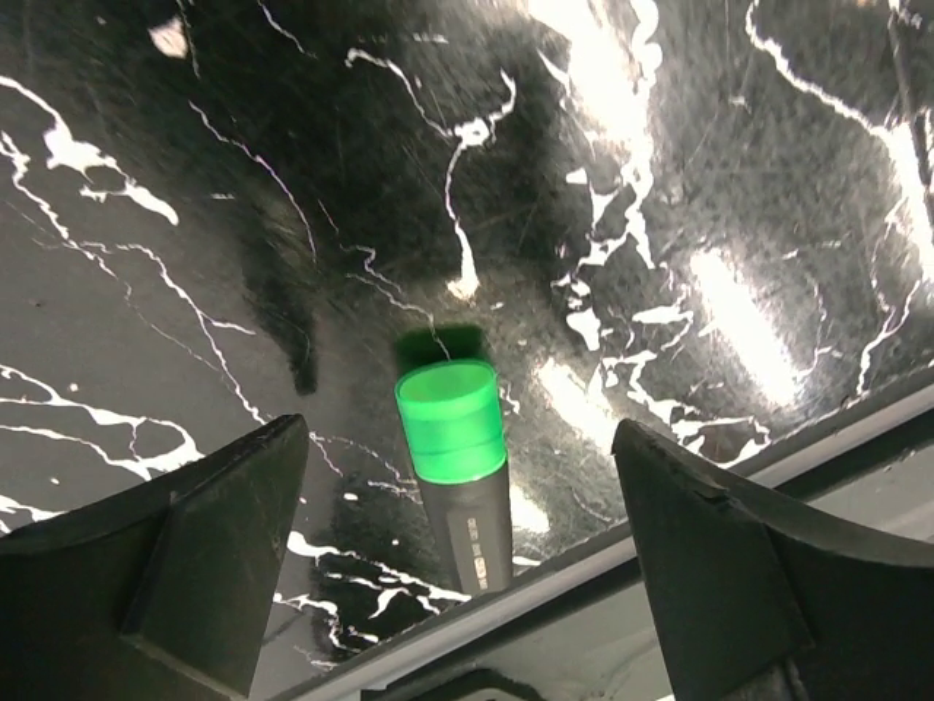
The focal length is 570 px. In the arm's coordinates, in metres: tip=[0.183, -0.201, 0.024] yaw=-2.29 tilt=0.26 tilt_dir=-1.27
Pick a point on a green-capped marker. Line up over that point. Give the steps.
Green-capped marker: pixel (448, 400)
Where the gripper would land: (461, 429)
Offset right in the image ≈ -0.003 m
Offset up in the image ≈ 0.011 m
Image right, in the arm's axes = (cos(yaw), sin(yaw)) = (cos(-2.29), sin(-2.29)) = (-0.659, -0.752)
Image up, in the arm's axes = (-sin(yaw), cos(yaw)) = (0.752, -0.659)
Move = offset right × image right + offset up × image up = -0.003 × (-0.659, -0.752) + 0.011 × (0.752, -0.659) = (0.010, -0.005) m
Goal = tip + move = (0.183, -0.201) + (0.010, -0.005) = (0.193, -0.206) m
Length of the move = √(0.010² + (-0.005)²) = 0.011 m
Already lined up (within 0.02 m)? 0.011 < 0.02, so yes
